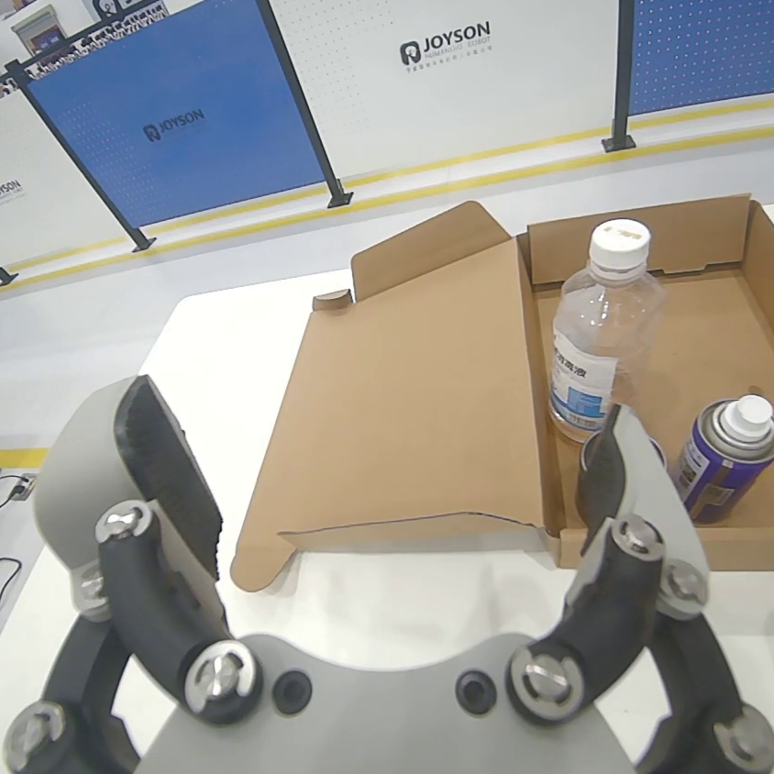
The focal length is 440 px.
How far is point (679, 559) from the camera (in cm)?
8.1
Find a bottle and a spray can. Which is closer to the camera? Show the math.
Bottle: pixel (603, 336), depth ≈ 26.2 cm
Spray can: pixel (724, 457), depth ≈ 23.7 cm
Comparison: 23.7 < 26.2
Closer: spray can
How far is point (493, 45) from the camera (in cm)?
187.2
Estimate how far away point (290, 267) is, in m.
2.159
